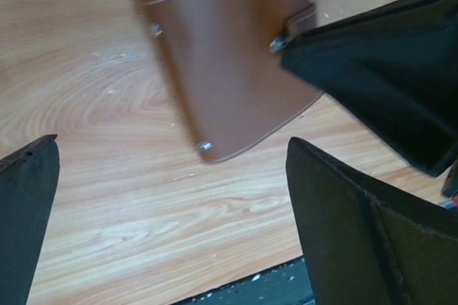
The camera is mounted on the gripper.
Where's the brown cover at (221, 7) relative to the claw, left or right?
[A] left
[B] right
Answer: B
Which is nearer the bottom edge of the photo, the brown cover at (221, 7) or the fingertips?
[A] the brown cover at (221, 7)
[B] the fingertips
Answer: B
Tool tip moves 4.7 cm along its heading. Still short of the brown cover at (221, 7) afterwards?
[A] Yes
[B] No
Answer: A
